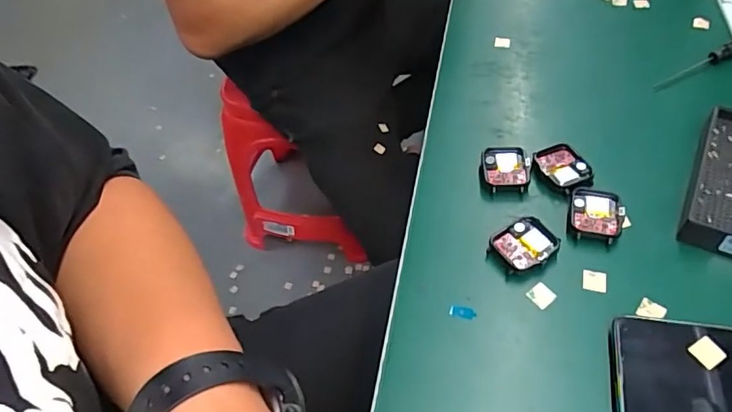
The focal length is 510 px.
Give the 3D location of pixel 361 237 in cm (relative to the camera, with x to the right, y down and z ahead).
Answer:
(-0.6, 5.6, 91.2)

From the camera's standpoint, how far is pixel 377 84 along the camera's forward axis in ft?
2.97

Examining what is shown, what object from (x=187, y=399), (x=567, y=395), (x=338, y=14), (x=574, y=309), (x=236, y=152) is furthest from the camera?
(x=236, y=152)

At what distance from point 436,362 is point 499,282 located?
0.242 ft

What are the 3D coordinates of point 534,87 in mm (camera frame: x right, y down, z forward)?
(166, -116, 488)

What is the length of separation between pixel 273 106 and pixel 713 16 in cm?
63.2

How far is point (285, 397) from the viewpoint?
0.837 feet

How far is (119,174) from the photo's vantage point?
0.36 m

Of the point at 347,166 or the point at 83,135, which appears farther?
the point at 347,166

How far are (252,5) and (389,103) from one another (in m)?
0.30

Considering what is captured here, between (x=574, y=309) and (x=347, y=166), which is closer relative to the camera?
(x=574, y=309)

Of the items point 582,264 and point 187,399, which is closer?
point 187,399

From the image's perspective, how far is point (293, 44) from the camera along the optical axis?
837mm

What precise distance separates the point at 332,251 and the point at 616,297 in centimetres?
93.5

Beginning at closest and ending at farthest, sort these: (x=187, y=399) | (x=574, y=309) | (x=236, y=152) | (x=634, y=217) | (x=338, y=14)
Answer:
(x=187, y=399) < (x=574, y=309) < (x=634, y=217) < (x=338, y=14) < (x=236, y=152)

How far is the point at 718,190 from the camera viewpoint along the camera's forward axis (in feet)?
1.20

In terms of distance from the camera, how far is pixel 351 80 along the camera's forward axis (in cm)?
88.6

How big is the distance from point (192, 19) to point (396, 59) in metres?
0.40

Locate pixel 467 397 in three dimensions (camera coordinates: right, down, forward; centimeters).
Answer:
(6.3, 11.7, 31.0)

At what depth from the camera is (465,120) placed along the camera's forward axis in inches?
18.32

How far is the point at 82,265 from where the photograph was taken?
11.33 inches

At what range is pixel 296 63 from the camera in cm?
84.9

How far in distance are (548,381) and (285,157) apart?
3.990 ft
